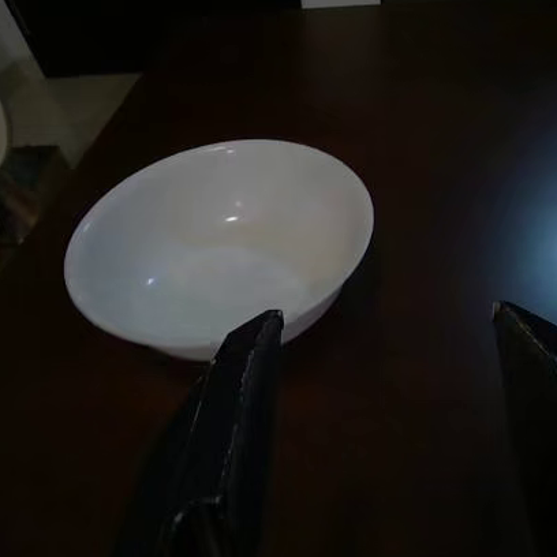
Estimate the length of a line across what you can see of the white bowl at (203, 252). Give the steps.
Actual size ≈ 14.4 cm
Edge pixels: (67, 284), (372, 214)
Size in pixels = sqrt((372 - 67)^2 + (284 - 214)^2) = 313 px
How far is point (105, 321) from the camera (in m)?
0.23
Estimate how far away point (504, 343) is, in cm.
10.4
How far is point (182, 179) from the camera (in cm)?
31.9
